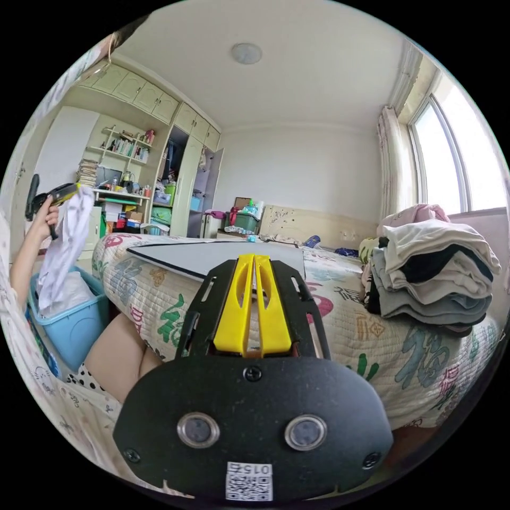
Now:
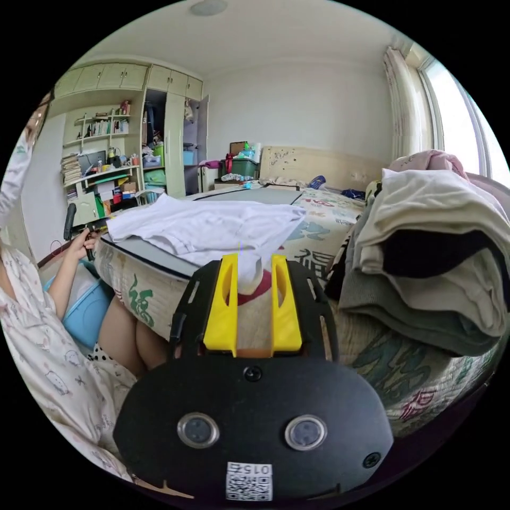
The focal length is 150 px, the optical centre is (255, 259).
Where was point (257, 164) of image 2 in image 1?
[258, 221]
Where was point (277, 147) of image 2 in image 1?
[278, 206]
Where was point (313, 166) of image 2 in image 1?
[308, 226]
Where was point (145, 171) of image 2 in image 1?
[153, 206]
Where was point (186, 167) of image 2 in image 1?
[191, 212]
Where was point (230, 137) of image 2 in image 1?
[236, 192]
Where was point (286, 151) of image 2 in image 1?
[285, 211]
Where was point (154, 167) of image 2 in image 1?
[162, 204]
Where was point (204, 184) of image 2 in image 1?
[207, 232]
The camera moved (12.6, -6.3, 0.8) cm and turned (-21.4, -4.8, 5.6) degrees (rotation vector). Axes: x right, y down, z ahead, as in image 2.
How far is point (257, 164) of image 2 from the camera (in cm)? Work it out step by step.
In image 1: (258, 221)
Lens distortion: too large to triangulate
Depth ≈ 246.1 cm
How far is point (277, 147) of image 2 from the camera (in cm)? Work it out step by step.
In image 1: (278, 206)
Lens distortion: too large to triangulate
Depth ≈ 222.0 cm
